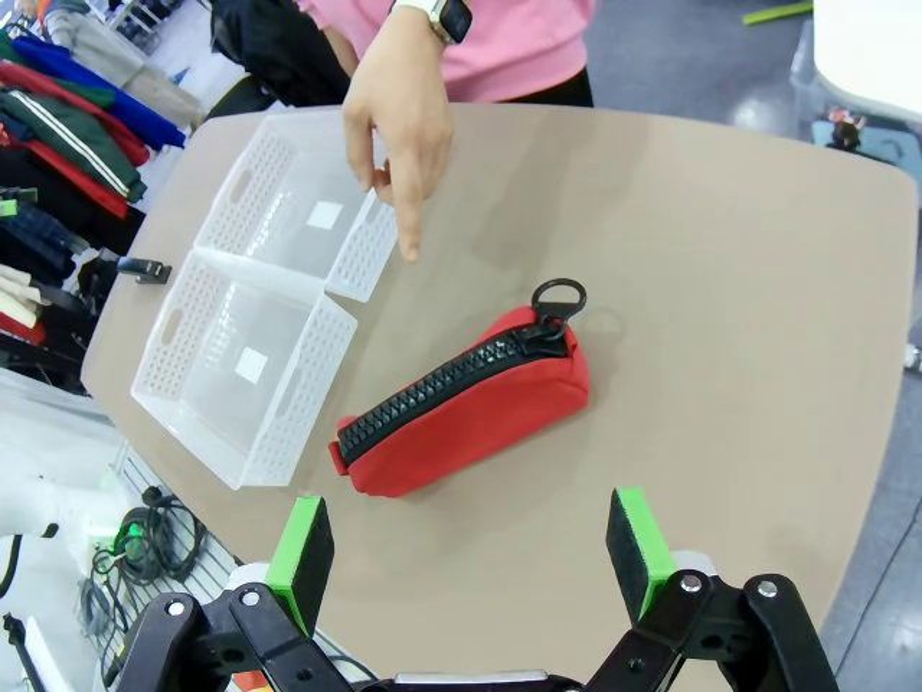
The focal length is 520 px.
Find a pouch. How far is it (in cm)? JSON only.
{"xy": [470, 398], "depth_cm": 36.1}
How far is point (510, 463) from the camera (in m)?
0.43
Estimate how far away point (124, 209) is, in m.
1.61
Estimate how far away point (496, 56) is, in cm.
60.4
